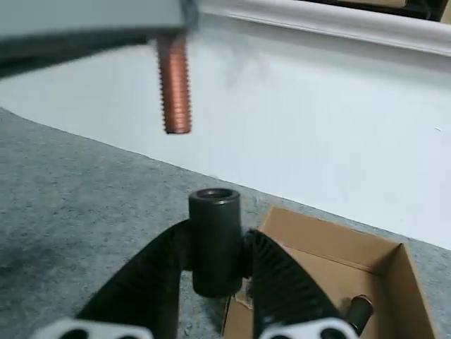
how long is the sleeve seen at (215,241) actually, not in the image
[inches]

Around 1.6 inches.

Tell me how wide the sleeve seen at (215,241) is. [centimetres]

Around 2.0 centimetres.

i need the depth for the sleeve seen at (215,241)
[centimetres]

Around 11.6 centimetres.

